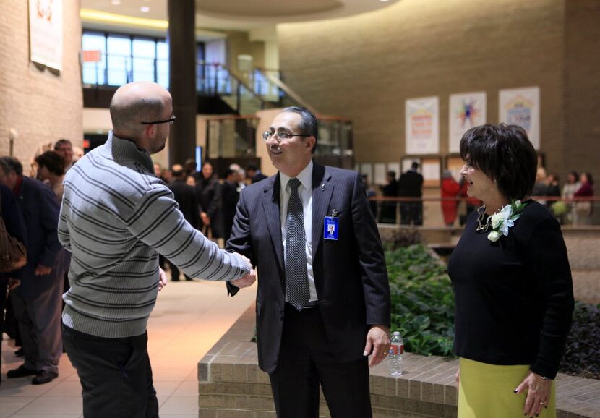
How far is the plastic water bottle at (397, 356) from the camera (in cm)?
455.5
